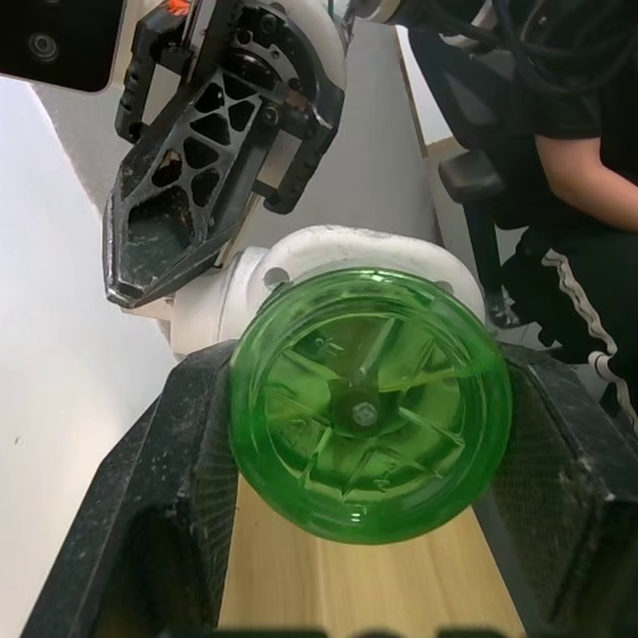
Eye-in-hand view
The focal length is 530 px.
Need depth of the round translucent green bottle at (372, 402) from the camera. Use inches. 3.3
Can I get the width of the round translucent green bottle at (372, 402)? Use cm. 4.2
